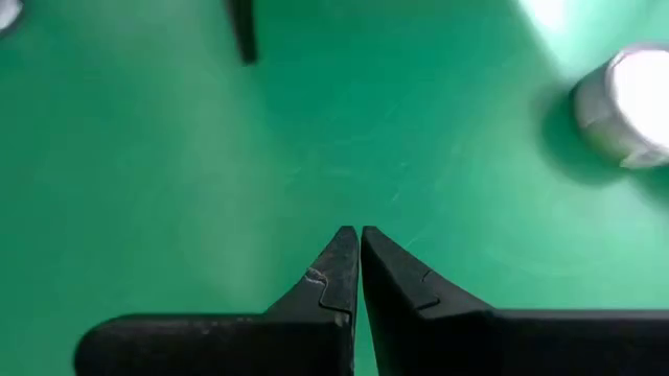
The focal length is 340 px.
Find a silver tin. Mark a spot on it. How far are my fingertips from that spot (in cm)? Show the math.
Where the fingertips would meet: at (365, 242), depth ≈ 10.9 cm
Silver tin: at (623, 104), depth ≈ 22.7 cm
Forward = object depth − fingertip depth = 22.7 − 10.9 = 11.8 cm
Right of the fingertips ≈ 18.6 cm
Down from the fingertips ≈ -7.2 cm
Straight-line distance = √(forward² + right² + down²) = √(11.8² + 18.6² + (-7.2)²) = 23.2 cm
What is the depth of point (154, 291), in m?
0.182
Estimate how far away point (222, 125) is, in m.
0.216
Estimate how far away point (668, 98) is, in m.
0.235
